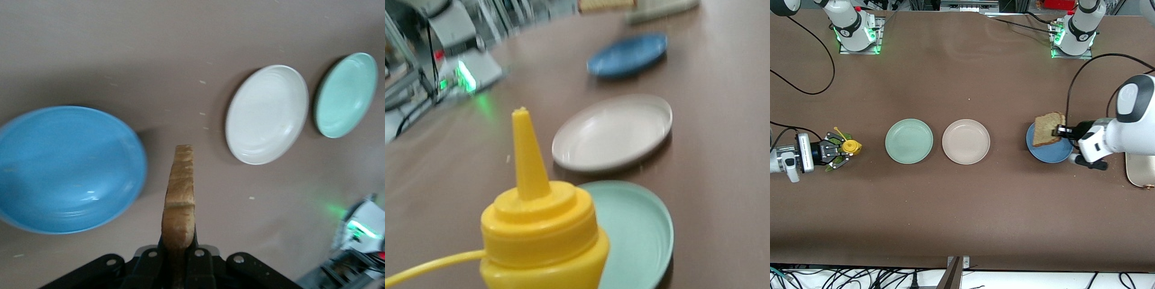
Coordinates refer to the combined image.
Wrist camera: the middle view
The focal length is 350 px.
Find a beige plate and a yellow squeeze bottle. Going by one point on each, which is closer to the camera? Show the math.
Beige plate: at (611, 133), depth: about 56.3 cm
Yellow squeeze bottle: at (542, 264), depth: about 10.2 cm
Depths: 10.2 < 56.3
Answer: yellow squeeze bottle
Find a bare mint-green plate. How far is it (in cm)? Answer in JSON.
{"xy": [638, 237], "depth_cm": 38.2}
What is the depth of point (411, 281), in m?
0.461
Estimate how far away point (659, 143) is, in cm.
49.6
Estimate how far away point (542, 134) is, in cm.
68.7
